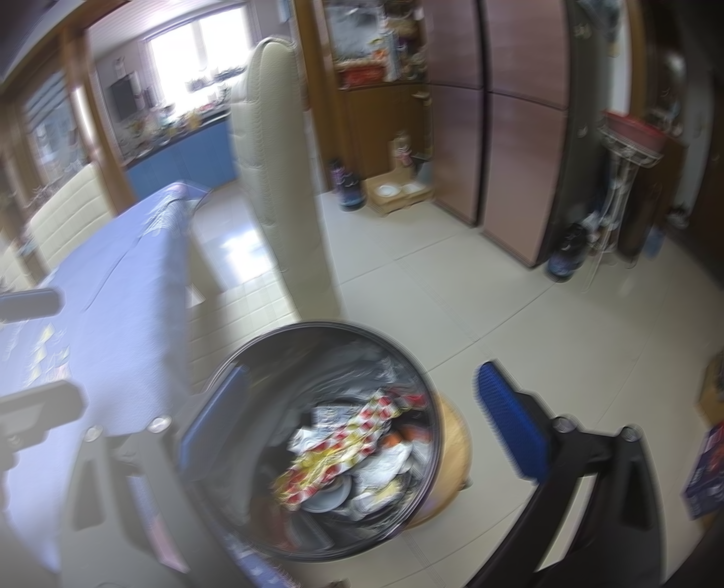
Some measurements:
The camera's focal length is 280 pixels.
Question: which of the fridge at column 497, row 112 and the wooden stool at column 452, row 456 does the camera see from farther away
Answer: fridge

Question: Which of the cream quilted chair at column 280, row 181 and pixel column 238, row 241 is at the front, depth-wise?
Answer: cream quilted chair at column 280, row 181

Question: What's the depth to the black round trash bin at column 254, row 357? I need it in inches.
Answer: 10.6

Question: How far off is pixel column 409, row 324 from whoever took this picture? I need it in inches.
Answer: 43.8

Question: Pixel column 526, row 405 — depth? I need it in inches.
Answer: 2.8

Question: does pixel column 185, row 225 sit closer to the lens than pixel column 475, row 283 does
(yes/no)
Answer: yes

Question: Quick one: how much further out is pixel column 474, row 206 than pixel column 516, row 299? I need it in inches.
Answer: 11.8

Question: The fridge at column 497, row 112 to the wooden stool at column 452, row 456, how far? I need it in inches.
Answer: 50.1

